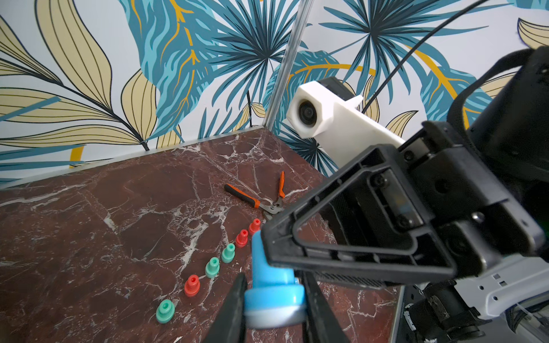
(1) Give the 3D distance separating point 216,272 and point 474,34. I need it in inches. Round it. Number only.
Solution: 31
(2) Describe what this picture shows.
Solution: A black gripper holds a blue and white object above a dark reddish-brown marbled table with small red and green pieces and orange-handled pliers, in front of leaf-patterned wallpaper.
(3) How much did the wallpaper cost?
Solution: The photo can't tell us that
(4) Please report the distance between the lens and the point at pixel 274,316. I need it in inches. Round it. Number only.
Solution: 3
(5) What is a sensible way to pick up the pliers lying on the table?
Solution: By the handles, keeping clear of the jaws
(6) How far apart, point to point, are the blue stamp at pixel 271,274 and point 455,209, in inches? Round it. Number only.
Solution: 4
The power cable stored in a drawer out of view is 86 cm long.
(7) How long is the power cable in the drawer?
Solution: 86 cm
(8) Compute the norm of the vector from point 141,11 to the point at pixel 274,316. I need it in inches. Round it. Number only.
Solution: 22
